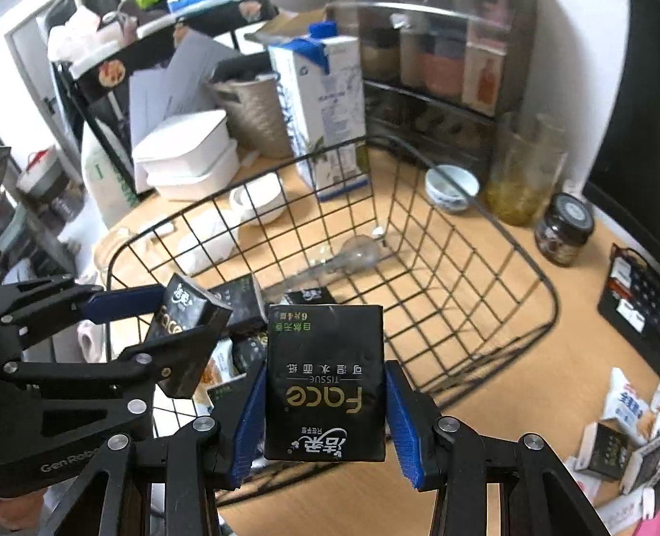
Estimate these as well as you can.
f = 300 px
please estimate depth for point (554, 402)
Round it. about 19 cm
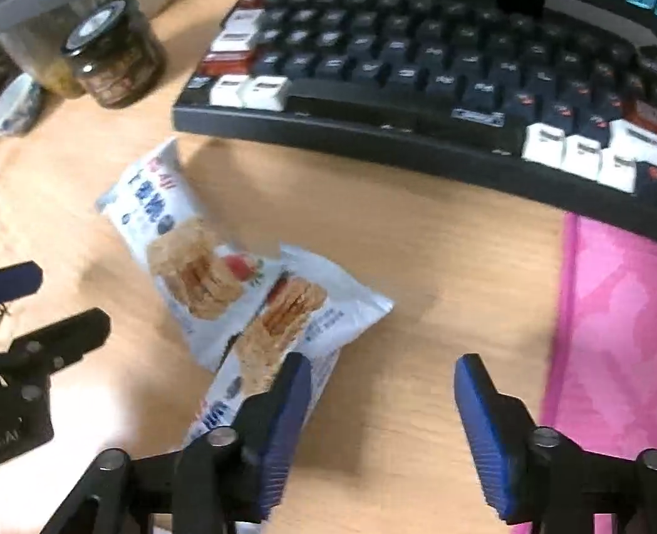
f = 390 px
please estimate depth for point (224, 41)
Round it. about 20 cm
